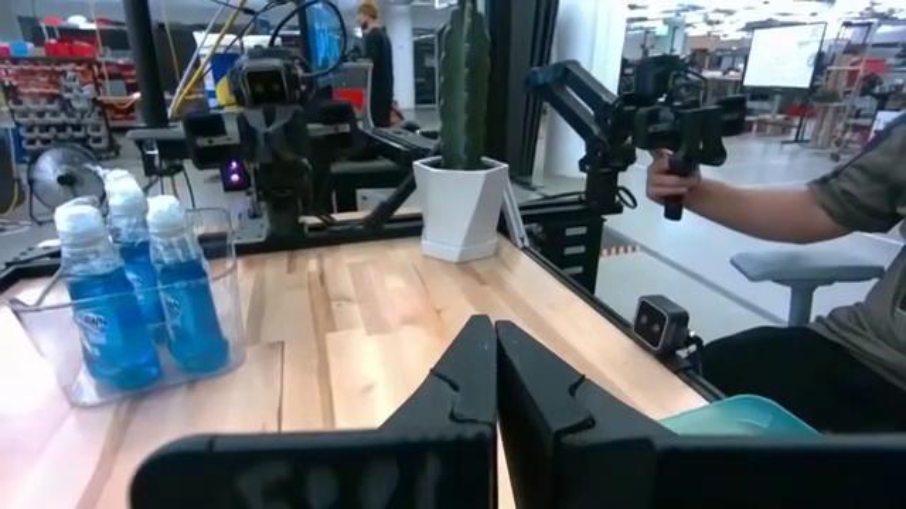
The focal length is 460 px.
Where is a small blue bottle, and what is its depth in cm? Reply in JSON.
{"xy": [200, 347], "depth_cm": 41.8}
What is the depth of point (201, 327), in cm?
41.4
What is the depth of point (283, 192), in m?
0.675
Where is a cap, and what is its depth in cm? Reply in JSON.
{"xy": [167, 224], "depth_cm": 39.1}
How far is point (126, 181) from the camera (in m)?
0.424
